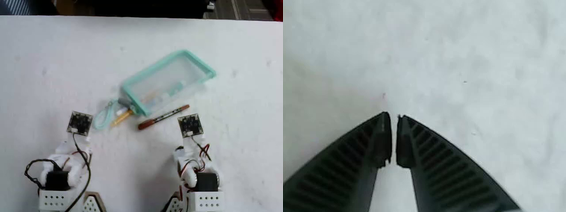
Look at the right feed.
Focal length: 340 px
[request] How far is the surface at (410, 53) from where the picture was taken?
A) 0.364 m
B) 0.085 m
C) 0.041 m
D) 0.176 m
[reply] D)
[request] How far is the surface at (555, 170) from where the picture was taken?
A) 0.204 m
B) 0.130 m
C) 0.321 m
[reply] A)
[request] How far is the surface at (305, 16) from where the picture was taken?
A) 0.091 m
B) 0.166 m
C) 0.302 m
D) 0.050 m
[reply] B)
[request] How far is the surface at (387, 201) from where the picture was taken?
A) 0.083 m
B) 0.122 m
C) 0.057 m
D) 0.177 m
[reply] D)
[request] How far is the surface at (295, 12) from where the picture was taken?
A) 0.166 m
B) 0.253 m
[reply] A)
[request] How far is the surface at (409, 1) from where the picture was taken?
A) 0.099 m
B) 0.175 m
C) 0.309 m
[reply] B)
